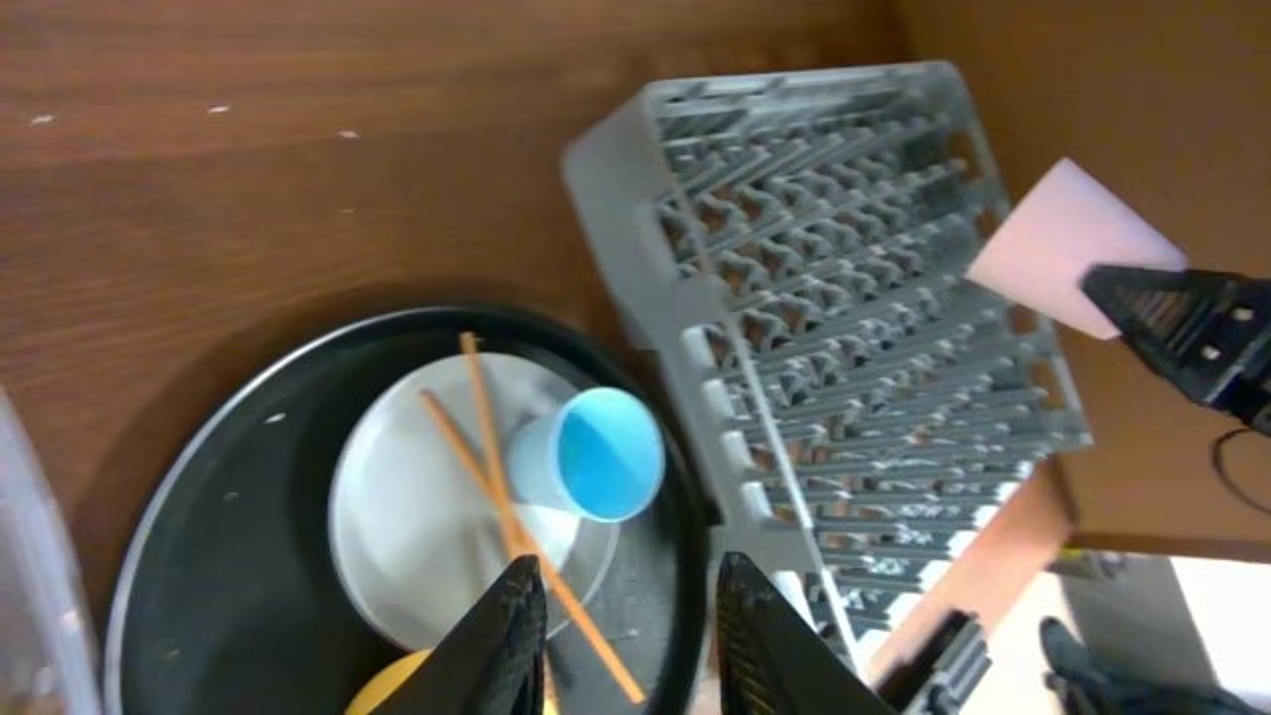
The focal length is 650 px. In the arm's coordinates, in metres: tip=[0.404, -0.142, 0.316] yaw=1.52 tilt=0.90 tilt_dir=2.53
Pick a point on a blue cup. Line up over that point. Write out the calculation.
Blue cup: at (588, 449)
Where the gripper would land: (303, 545)
Offset right in the image ≈ 0.149 m
Offset up in the image ≈ 0.061 m
Image right, in the arm's axes = (cos(yaw), sin(yaw)) = (cos(1.52), sin(1.52)) = (0.051, 0.999)
Image up, in the arm's axes = (-sin(yaw), cos(yaw)) = (-0.999, 0.051)
Move = offset right × image right + offset up × image up = 0.149 × (0.051, 0.999) + 0.061 × (-0.999, 0.051) = (-0.053, 0.152) m
New position = tip + move = (0.404, -0.142) + (-0.053, 0.152) = (0.351, 0.010) m
Length of the move = √((-0.053)² + 0.152²) = 0.161 m
Lined up to begin with (within 0.02 m)? 0.161 ≥ 0.02, so no
